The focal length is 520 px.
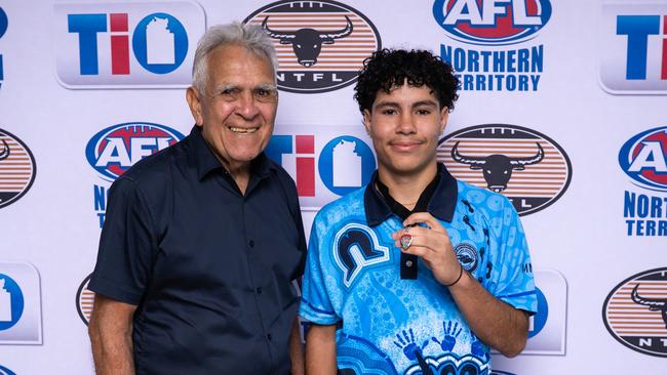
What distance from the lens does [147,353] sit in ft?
3.56

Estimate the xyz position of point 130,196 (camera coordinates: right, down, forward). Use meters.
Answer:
(-0.40, 0.02, 1.03)

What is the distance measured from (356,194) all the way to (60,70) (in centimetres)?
100

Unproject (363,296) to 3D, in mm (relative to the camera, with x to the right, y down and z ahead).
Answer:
(64, 230, 1101)

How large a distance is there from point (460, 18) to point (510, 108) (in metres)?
0.29

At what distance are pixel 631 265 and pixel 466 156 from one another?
0.58 m

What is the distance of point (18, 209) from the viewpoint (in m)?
1.59

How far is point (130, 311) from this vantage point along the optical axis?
1068 millimetres

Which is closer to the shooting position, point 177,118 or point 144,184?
point 144,184

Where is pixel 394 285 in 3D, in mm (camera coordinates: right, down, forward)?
(128, 205, 1095)

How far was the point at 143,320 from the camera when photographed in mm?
1100

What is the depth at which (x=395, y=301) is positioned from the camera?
108 centimetres

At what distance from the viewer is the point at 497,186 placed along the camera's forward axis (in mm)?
1521

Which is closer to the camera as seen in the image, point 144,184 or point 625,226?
point 144,184

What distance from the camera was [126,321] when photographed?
1.06 m

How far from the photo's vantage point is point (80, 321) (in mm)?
1621

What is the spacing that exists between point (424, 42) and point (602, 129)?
1.85 feet

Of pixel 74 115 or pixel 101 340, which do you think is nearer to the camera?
pixel 101 340

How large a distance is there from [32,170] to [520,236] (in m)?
1.40

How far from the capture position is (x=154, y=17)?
151 centimetres

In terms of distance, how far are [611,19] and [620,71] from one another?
144 millimetres
